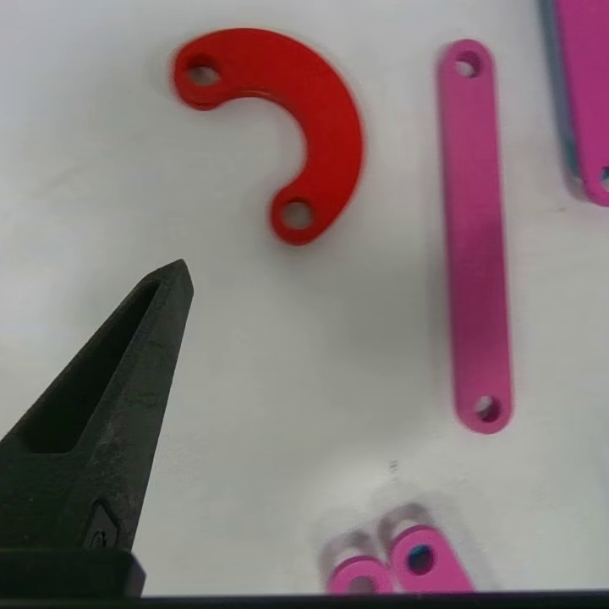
Width-wise, the pink strip at pixel (482, 398) comes in at 0.7 inches.
End to end, the pink strip at pixel (482, 398) spans about 5.0 inches.
The camera depth at the pink strip at pixel (482, 398) is 7.2 inches.
